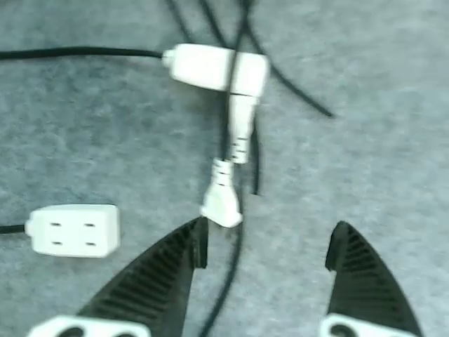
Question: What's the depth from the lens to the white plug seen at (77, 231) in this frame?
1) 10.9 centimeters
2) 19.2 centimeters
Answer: 2

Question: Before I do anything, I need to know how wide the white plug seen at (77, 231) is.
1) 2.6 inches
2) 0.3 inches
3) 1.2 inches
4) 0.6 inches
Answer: 3

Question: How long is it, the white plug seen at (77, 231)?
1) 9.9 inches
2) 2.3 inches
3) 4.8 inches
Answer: 2

